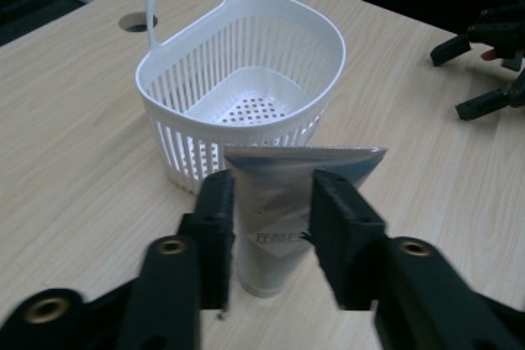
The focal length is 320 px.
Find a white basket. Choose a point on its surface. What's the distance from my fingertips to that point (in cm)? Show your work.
Where the fingertips would meet: at (272, 196), depth ≈ 11.4 cm
White basket: at (236, 78), depth ≈ 31.9 cm
Ahead = object depth − fingertip depth = 31.9 − 11.4 = 20.5 cm
Right of the fingertips ≈ -1.8 cm
Down from the fingertips ≈ -10.5 cm
Total distance = √(ahead² + right² + down²) = √(20.5² + (-1.8)² + (-10.5)²) = 23.1 cm
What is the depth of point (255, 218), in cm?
13.0
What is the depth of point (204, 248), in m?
0.074
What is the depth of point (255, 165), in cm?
9.9
